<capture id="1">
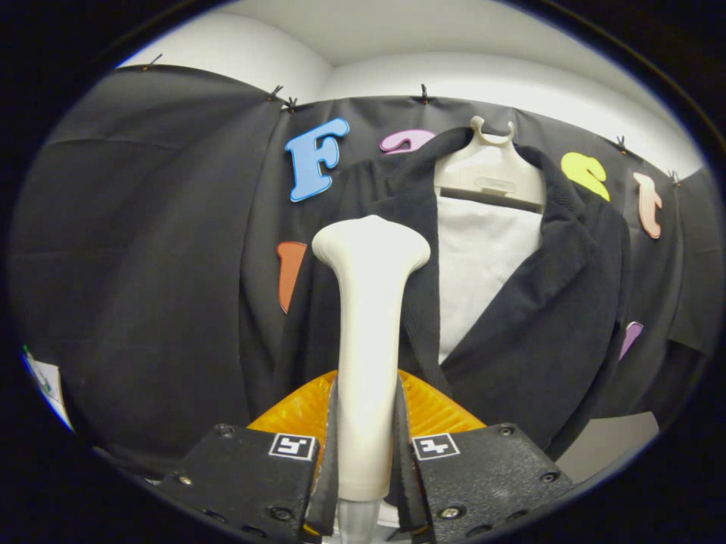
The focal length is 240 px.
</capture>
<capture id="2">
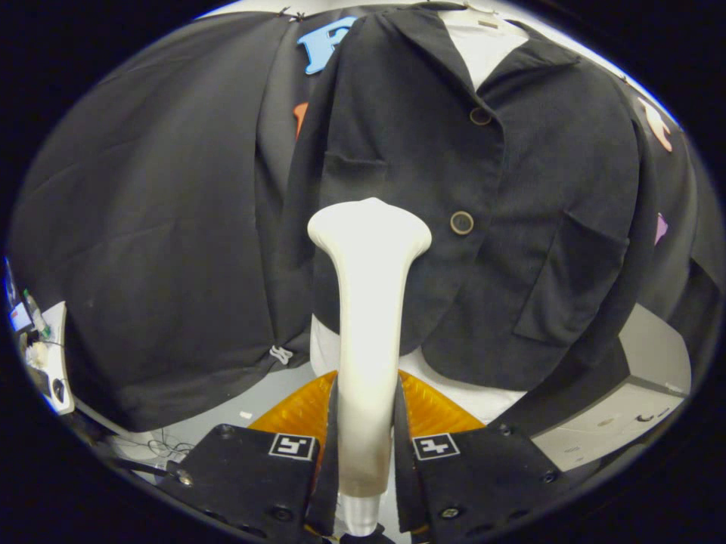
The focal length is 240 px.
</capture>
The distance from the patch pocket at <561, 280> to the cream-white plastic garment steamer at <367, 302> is 19.3 cm.
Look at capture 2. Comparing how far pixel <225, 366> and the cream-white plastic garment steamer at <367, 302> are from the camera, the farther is pixel <225, 366>.
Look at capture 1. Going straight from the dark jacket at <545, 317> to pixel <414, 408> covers 17.5 cm.
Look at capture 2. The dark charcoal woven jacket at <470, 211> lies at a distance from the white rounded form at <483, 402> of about 27.7 cm.
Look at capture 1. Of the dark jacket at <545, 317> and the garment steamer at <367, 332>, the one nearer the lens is the garment steamer.
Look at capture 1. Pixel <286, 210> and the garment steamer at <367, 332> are 78.7 cm apart.
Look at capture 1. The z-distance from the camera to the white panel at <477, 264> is 21.6 cm.
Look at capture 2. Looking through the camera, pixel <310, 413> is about 9.0 cm away.
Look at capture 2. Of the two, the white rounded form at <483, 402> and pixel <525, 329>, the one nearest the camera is pixel <525, 329>.
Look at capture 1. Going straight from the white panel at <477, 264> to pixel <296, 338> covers 24.3 cm.
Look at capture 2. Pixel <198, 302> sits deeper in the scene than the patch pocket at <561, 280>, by 61.5 cm.
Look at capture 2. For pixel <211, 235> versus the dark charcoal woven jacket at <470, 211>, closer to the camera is the dark charcoal woven jacket at <470, 211>.
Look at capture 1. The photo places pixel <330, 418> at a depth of 8.5 cm.
